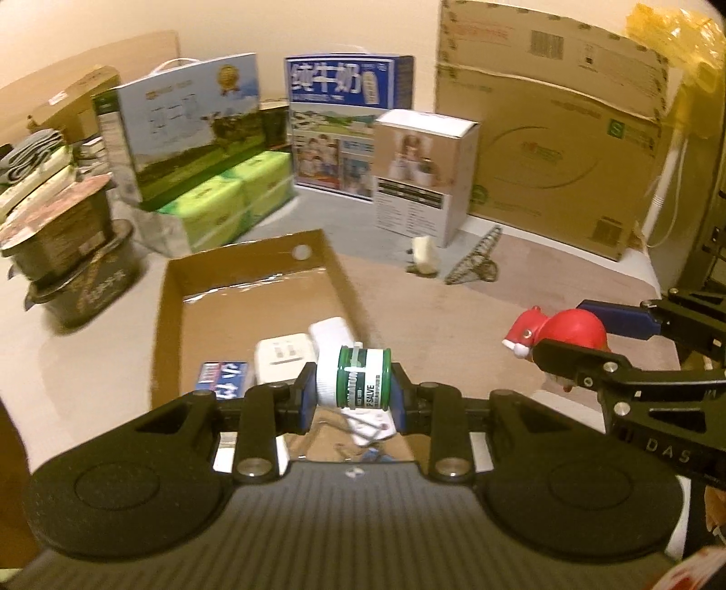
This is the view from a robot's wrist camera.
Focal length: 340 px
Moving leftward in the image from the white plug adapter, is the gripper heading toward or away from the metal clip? away from
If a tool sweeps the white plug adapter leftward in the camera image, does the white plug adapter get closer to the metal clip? no
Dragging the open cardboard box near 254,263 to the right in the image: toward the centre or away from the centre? toward the centre
